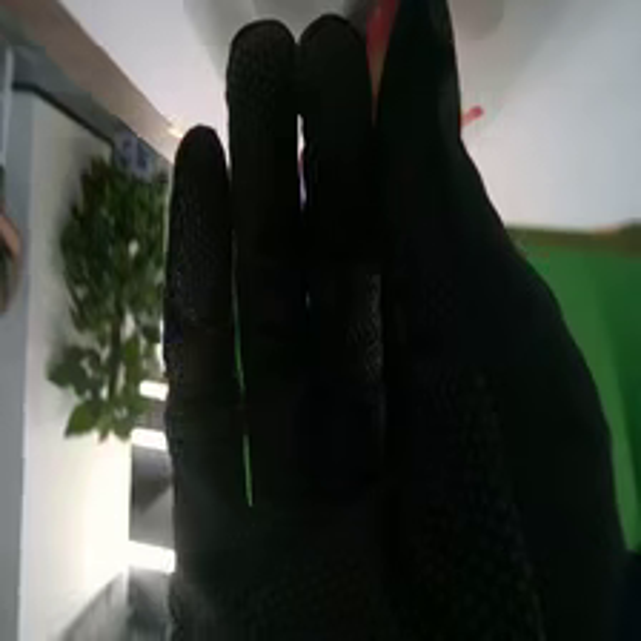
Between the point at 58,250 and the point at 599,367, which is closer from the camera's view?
the point at 599,367

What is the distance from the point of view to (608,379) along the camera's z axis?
109.5 centimetres

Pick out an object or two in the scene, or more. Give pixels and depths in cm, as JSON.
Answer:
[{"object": "leafy plant", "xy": [104, 287], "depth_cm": 238.9}]

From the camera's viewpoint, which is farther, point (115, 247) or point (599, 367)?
point (115, 247)

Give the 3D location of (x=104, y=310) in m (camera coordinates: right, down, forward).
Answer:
(-1.649, -0.033, 2.414)

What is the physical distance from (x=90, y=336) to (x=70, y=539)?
3.005ft

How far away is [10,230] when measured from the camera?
1.951m

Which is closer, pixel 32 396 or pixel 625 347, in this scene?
pixel 625 347

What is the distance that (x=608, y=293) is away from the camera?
1097 mm

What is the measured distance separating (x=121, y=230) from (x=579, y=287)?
2740 millimetres

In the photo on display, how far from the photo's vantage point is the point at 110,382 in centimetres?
249.3

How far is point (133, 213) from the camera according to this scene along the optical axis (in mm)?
2413

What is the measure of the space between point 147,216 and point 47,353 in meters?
0.843

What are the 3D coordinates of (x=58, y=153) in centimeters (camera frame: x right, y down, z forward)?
(-184.7, -64.8, 223.3)

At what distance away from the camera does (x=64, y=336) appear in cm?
233.3

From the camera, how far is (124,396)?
256.7 centimetres

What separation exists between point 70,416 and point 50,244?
72.6cm

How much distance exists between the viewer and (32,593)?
2.196m
